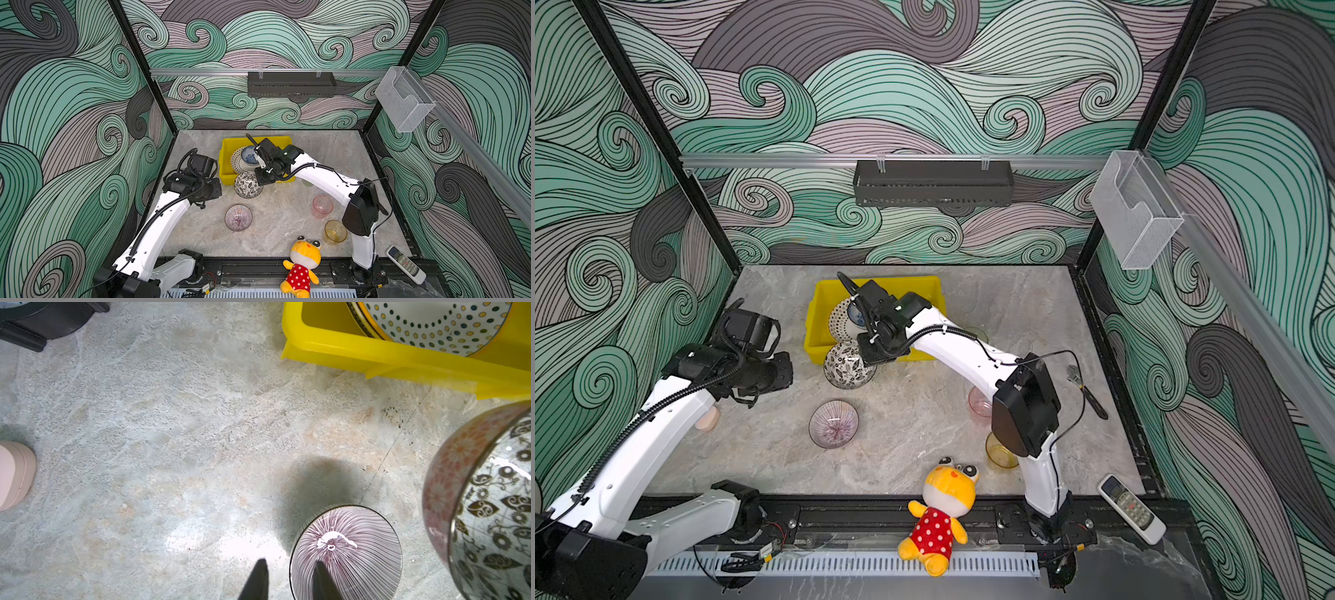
In the eye-in-hand camera, the up/down gap between the gripper's aim and the dotted plate at pixel x=413, y=316 is 80 mm up.
The approach-axis offset between the TCP and the dotted plate at pixel x=413, y=316 is 213 mm.
Taken left-right from the claw, the dotted plate at pixel x=413, y=316 is located 134 mm right.
